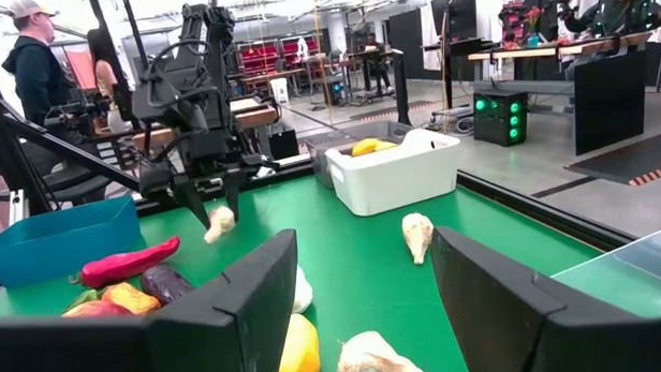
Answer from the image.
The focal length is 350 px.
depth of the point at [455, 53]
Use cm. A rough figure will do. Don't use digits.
Three hundred fifty-eight centimetres.
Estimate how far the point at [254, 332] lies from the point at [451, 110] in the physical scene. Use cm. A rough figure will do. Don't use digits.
Four hundred thirty-eight centimetres.
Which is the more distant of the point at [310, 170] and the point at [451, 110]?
The point at [451, 110].
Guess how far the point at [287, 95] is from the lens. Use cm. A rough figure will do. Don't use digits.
Four hundred sixty-nine centimetres.
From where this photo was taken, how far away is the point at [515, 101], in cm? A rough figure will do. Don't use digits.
Three hundred twenty centimetres.
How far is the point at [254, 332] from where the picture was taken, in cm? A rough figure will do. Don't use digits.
Seven centimetres.
